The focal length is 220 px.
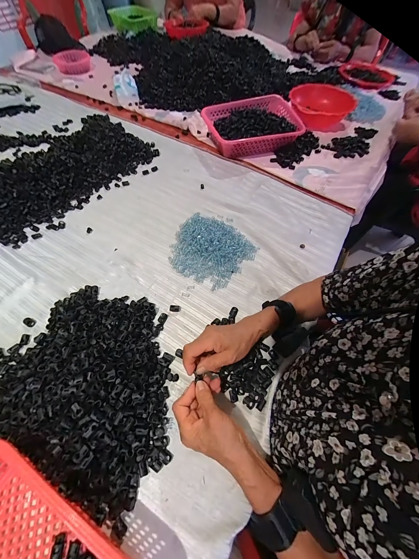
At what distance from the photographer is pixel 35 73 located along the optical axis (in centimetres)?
97.2

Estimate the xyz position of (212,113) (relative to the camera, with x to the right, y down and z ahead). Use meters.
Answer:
(0.011, -0.584, 0.756)

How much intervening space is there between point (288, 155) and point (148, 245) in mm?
576

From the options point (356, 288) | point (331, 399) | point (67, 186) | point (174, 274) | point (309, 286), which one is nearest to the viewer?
point (331, 399)

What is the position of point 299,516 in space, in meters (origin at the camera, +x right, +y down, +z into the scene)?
(0.100, 0.263, 0.239)

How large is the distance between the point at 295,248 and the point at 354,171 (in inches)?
17.00

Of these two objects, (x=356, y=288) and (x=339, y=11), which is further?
(x=339, y=11)

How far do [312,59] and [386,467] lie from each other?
187.5 cm

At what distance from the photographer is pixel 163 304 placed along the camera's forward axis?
1.481 feet

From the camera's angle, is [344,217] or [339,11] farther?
[339,11]

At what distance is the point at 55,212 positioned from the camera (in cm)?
56.5

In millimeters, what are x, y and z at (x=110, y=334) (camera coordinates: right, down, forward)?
(-174, 96, 377)

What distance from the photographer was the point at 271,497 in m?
0.255

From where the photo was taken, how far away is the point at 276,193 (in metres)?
0.647

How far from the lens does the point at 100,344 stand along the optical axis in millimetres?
364

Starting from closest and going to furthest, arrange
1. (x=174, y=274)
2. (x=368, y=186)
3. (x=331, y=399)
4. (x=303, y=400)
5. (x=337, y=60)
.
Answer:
1. (x=331, y=399)
2. (x=303, y=400)
3. (x=174, y=274)
4. (x=368, y=186)
5. (x=337, y=60)

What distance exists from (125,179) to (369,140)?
890mm

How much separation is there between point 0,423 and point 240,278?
0.482 m

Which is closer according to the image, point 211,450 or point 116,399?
point 211,450

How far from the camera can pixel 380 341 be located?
228mm

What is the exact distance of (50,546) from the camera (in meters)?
0.281

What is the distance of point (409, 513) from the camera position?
157mm

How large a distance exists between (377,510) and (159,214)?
60.6cm
